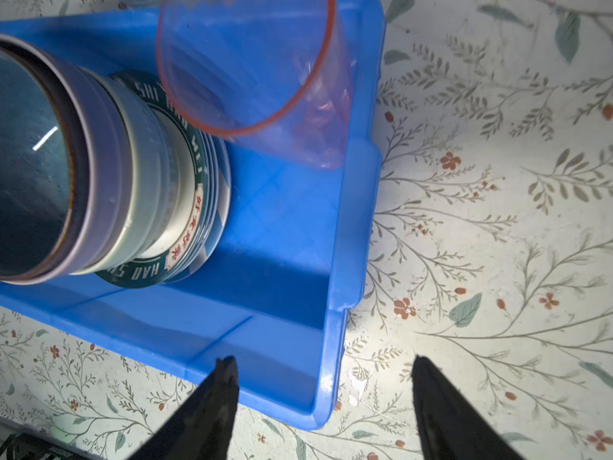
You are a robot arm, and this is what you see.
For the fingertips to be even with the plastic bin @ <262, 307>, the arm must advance 6 in.
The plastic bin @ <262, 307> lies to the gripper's left.
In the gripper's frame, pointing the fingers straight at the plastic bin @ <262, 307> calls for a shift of 3 in left and 4 in down.
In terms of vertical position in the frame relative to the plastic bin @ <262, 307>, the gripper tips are further down.
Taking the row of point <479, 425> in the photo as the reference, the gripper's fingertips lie above it.
